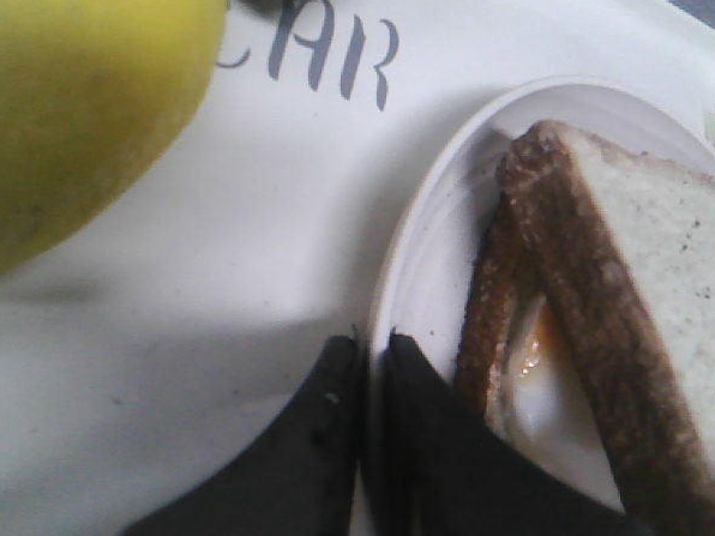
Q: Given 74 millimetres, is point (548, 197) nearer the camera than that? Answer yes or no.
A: No
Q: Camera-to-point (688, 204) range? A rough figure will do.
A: 161 millimetres from the camera.
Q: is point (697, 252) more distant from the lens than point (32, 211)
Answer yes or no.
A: Yes
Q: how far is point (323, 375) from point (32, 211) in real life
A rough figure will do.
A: I'd say 52 millimetres.
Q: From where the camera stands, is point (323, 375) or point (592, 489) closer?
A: It's point (323, 375).
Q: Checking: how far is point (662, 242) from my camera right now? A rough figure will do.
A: About 143 millimetres from the camera.
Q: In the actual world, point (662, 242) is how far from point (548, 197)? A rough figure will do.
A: I'd say 30 millimetres.
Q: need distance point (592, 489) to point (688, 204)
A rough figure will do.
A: I get 80 millimetres.
